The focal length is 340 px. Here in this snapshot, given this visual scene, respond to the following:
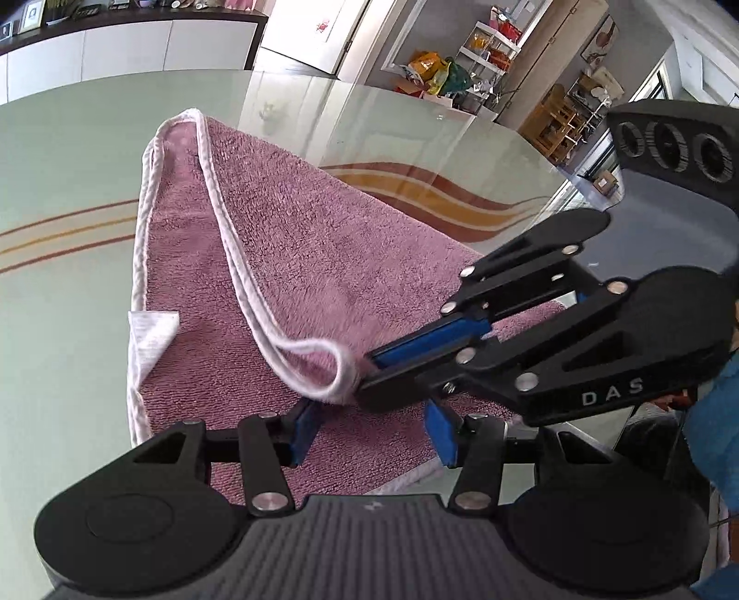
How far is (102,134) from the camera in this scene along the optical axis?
0.741 ft

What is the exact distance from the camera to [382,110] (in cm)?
49.5

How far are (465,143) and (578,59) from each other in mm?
3576

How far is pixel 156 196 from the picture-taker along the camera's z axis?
0.205m

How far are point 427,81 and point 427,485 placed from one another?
2514 mm

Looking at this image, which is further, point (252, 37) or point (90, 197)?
point (252, 37)

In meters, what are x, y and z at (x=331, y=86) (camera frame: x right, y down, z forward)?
(-0.069, -0.394, 0.493)

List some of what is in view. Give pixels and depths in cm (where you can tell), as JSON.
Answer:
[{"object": "blue sleeve", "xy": [711, 425]}, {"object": "pale green glass table", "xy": [69, 184]}, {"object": "white care label", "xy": [150, 332], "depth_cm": 15.1}, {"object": "pink terry towel", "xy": [300, 239]}]

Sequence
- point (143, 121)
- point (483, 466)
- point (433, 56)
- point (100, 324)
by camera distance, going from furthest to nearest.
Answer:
point (433, 56) → point (143, 121) → point (100, 324) → point (483, 466)

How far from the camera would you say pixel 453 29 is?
5.899ft

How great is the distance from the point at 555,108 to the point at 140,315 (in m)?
4.125

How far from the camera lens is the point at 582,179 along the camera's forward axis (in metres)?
3.739

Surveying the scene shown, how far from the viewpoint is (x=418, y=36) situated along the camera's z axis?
1784mm

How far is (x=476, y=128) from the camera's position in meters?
0.677

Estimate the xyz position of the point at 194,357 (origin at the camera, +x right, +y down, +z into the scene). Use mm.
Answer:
(-91, 21, 159)

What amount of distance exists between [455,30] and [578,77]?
1940 mm

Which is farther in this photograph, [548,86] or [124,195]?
[548,86]

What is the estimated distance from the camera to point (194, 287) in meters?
0.181
